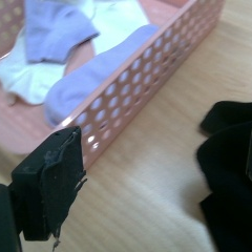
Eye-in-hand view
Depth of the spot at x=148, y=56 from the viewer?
around 184 millimetres

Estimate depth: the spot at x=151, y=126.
around 225 millimetres

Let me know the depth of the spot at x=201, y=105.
around 232 millimetres

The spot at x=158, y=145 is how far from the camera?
around 215 millimetres

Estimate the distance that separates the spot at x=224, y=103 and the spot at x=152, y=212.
around 119 millimetres

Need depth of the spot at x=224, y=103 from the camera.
around 209 millimetres

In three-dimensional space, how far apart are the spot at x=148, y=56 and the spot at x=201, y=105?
around 84 millimetres

